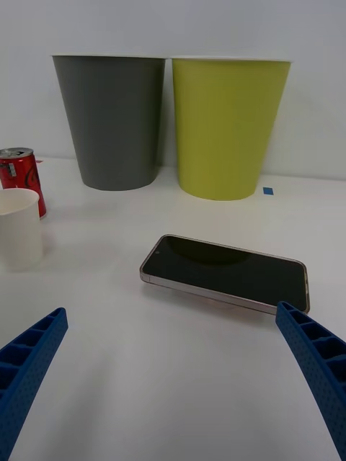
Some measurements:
Q1. Is a right pan the correct fix for the phone being off-centre?
A1. yes

Q2. If the gripper is at the image centre, which way, right or left, must it move in the image to reach the phone?
A2. right

